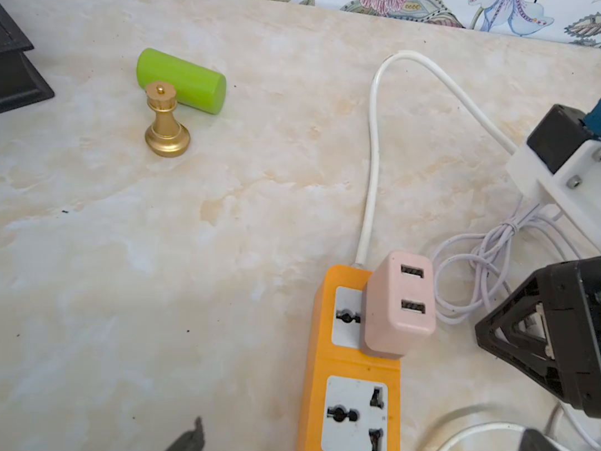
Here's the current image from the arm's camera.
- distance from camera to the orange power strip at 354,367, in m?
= 0.192
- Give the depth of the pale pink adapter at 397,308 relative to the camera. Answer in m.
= 0.169
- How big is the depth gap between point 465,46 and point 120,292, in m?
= 0.225
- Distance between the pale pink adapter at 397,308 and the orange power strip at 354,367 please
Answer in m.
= 0.044
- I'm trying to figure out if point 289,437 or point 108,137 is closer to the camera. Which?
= point 289,437
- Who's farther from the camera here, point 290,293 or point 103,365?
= point 290,293
